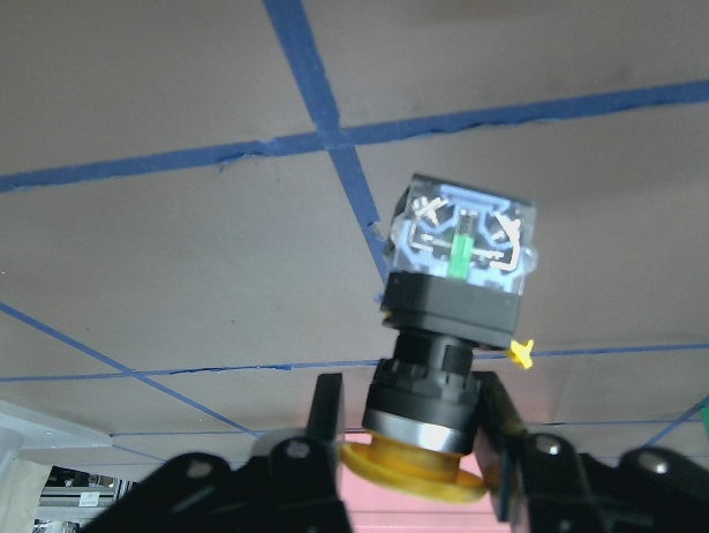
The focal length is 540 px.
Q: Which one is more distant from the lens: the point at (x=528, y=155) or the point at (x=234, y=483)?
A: the point at (x=528, y=155)
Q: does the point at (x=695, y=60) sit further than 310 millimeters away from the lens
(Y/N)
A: N
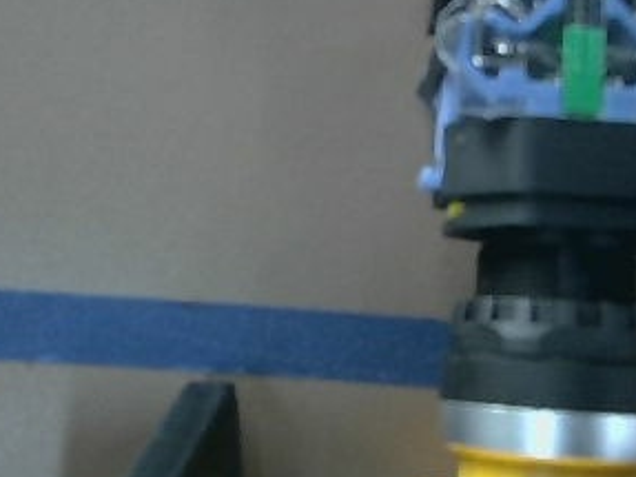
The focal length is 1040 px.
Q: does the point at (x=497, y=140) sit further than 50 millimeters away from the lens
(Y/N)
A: Y
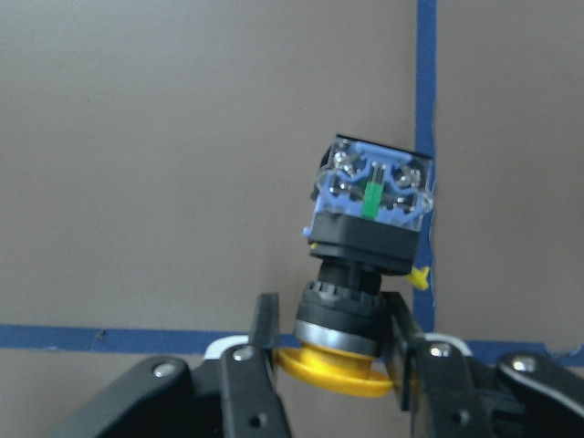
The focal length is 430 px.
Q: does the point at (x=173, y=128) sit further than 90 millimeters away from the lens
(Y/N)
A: Y
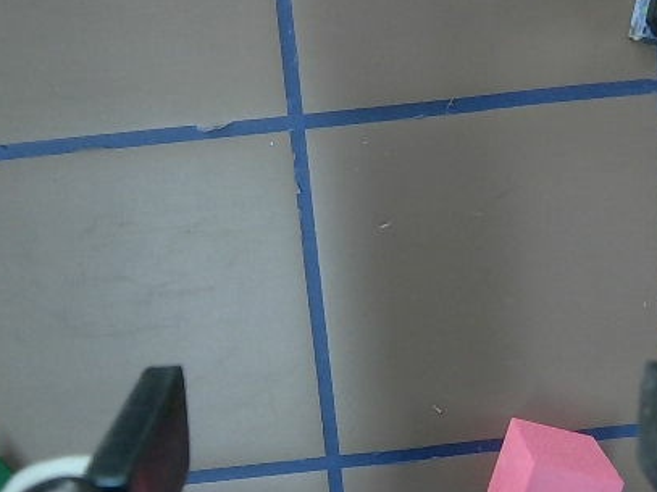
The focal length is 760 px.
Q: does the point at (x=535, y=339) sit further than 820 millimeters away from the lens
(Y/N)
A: N
